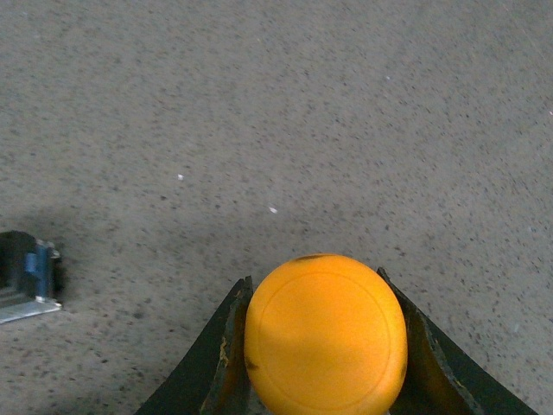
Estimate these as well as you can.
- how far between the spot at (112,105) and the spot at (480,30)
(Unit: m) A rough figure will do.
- Straight line: 0.33 metres.
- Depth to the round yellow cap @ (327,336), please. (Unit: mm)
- Looks like 74 millimetres.
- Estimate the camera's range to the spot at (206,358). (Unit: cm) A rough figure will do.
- Roughly 7 centimetres from the viewpoint.
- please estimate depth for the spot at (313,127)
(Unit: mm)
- About 236 millimetres.
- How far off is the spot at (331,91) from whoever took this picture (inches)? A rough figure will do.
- Looks like 10 inches.
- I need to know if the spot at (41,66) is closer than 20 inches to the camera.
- Yes
